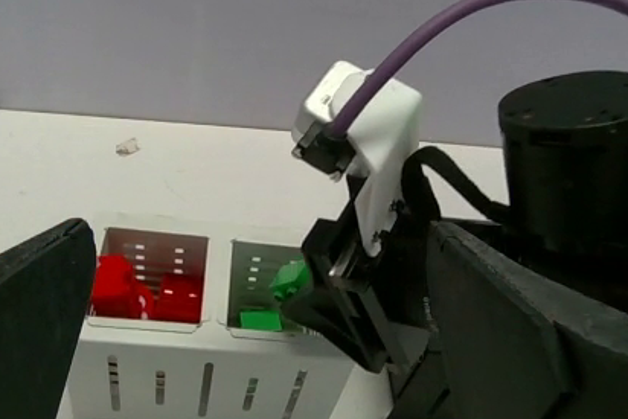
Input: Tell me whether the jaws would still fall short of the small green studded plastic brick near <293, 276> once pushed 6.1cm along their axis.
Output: Yes.
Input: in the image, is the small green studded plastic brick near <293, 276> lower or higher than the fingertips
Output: Lower.
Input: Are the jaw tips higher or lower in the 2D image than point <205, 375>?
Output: Higher.
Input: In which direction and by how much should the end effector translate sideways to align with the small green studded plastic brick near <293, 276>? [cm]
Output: 1.3 to the right
